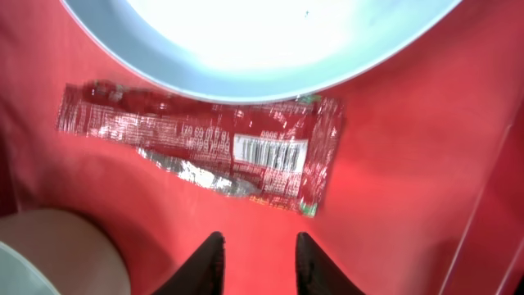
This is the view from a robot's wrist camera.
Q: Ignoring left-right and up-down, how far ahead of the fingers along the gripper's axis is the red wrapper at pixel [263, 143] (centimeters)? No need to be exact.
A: 4
